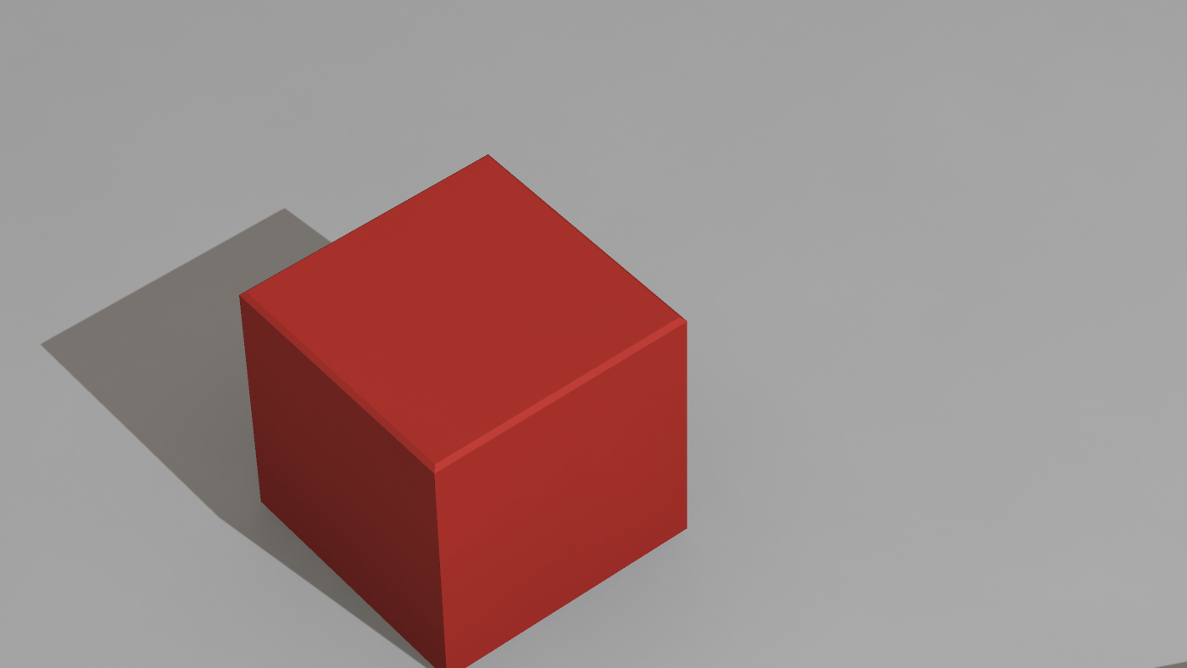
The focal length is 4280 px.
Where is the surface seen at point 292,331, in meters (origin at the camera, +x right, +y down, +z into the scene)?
(-0.048, 0.000, 0.687)

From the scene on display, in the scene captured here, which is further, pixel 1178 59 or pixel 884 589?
pixel 1178 59

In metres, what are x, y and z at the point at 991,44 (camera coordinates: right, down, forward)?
(0.075, -0.055, 0.810)

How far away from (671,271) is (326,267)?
3.61 inches

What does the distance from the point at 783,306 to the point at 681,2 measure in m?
0.08

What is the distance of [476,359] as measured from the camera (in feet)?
2.24

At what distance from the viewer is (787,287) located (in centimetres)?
76.5

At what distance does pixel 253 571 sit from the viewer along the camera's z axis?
2.362ft

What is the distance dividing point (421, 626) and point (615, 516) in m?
0.04

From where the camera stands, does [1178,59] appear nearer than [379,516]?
No

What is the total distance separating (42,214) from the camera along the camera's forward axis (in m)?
0.78

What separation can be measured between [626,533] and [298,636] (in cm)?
5.7

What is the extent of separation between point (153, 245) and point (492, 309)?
0.11 m

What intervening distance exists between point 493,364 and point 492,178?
0.142ft

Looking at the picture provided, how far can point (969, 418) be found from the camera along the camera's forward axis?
742 millimetres

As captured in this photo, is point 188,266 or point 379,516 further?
point 188,266

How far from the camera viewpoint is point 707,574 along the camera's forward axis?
28.27 inches

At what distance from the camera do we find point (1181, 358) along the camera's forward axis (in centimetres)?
75.2

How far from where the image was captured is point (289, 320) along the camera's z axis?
2.260ft

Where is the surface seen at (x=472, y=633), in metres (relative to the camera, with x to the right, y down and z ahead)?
(-0.020, 0.049, 0.699)

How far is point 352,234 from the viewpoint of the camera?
70.2 cm
